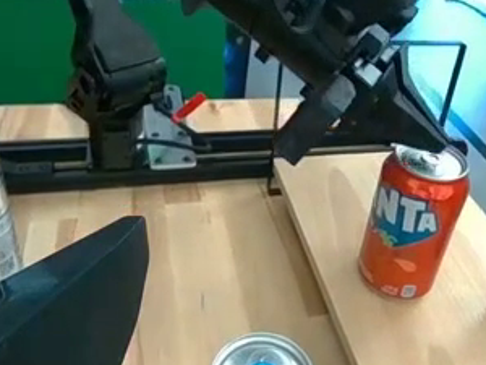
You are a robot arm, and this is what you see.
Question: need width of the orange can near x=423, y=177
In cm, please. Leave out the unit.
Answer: 6.1

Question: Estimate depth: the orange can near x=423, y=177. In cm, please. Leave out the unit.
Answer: 37.2

